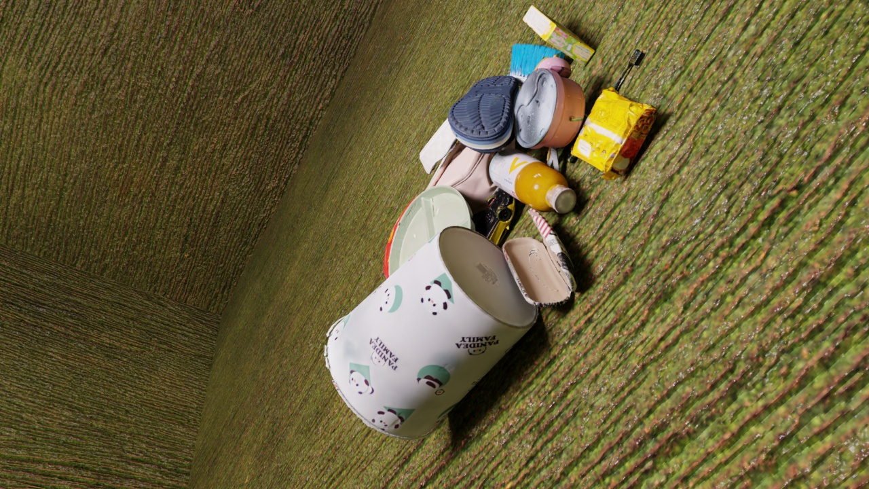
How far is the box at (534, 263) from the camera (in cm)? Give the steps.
Endpoints: (527, 210), (571, 297)
Actual span ≈ 13.5 cm
Span in the image = sqrt((571 - 527)^2 + (297 - 210)^2) = 97 px
Focal length ≈ 620 px
Distance from the camera = focal length * actual span / span in the image = 620 * 13.5 / 97 = 86.3 cm
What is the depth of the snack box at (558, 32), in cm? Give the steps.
Endpoints: (525, 14), (590, 59)
Actual span ≈ 13.4 cm
Span in the image = sqrt((590 - 525)^2 + (59 - 14)^2) = 79 px
Distance from the camera = focal length * actual span / span in the image = 620 * 13.4 / 79 = 105.2 cm
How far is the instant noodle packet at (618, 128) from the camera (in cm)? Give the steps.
Endpoints: (644, 103), (604, 178)
Actual span ≈ 11.7 cm
Span in the image = sqrt((644 - 604)^2 + (178 - 103)^2) = 85 px
Distance from the camera = focal length * actual span / span in the image = 620 * 11.7 / 85 = 85.3 cm
